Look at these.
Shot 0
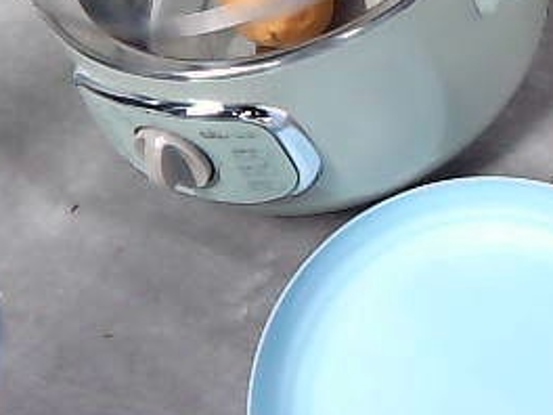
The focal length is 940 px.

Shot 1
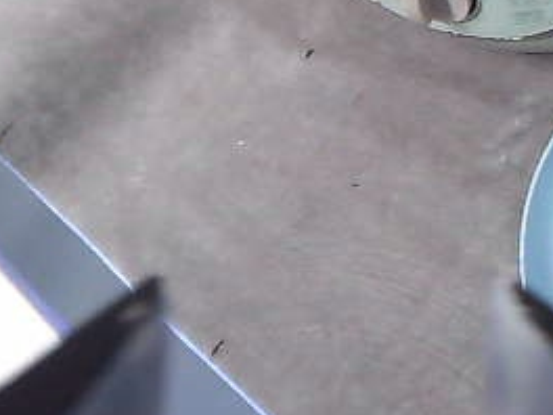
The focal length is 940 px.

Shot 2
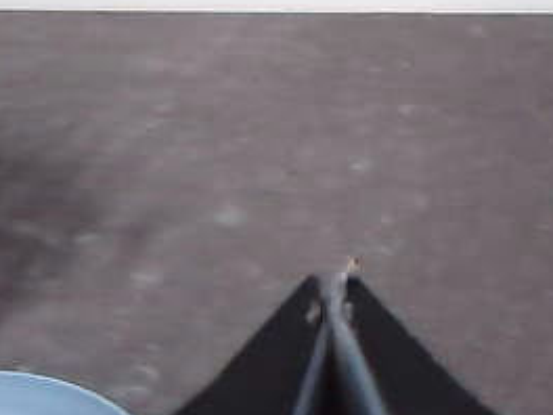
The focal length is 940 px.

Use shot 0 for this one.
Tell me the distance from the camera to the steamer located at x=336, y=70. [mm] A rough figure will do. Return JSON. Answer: {"answer_mm": 375}
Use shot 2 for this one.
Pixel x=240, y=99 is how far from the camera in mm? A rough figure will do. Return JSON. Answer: {"answer_mm": 649}
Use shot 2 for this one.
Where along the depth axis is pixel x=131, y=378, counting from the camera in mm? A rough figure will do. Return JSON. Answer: {"answer_mm": 405}
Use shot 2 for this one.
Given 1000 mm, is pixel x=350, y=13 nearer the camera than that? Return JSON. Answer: {"answer": true}
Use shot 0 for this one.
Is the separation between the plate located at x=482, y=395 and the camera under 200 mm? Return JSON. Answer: {"answer": false}
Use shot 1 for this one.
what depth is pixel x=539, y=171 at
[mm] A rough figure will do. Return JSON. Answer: {"answer_mm": 385}
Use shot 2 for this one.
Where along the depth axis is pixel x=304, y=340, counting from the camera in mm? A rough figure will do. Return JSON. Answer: {"answer_mm": 108}
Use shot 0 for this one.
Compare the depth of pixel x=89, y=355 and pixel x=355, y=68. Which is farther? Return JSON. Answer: {"answer": "pixel x=89, y=355"}
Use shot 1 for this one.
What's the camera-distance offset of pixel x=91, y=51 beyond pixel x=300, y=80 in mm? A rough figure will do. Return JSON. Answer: {"answer_mm": 85}
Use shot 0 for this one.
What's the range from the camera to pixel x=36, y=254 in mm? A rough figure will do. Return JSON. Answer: {"answer_mm": 533}
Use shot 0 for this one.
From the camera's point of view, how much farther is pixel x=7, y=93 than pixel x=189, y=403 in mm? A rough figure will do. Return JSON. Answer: {"answer_mm": 143}
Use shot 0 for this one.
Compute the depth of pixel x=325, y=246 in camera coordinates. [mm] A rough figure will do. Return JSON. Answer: {"answer_mm": 451}
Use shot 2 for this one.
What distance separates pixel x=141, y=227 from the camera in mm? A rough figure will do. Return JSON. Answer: {"answer_mm": 511}
